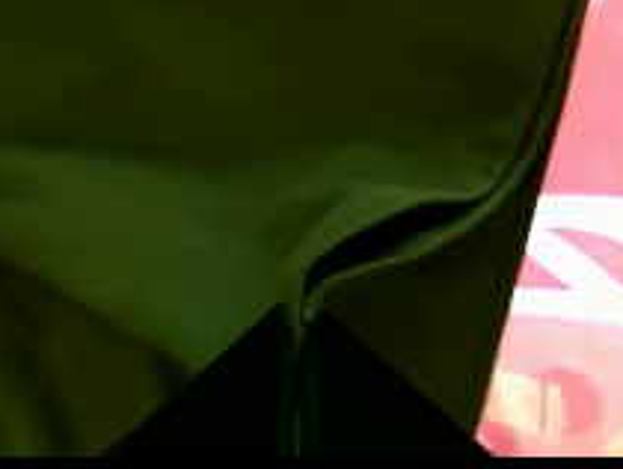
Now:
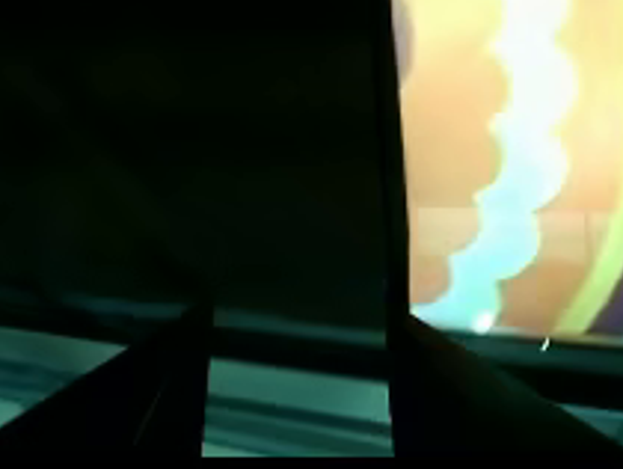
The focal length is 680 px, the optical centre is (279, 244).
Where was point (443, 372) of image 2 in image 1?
on the gripper
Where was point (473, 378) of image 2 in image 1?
on the gripper
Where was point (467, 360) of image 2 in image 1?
on the gripper
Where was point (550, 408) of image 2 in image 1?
on the gripper
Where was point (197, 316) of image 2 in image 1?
on the gripper
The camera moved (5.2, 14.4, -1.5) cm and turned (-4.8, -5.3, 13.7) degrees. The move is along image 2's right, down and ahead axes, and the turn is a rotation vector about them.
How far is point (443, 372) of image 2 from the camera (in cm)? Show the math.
Match in image 1: it moves with the camera, so can't triangulate
Estimated depth ≈ 12.7 cm
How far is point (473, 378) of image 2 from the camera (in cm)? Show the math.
Match in image 1: it moves with the camera, so can't triangulate
Estimated depth ≈ 12.4 cm
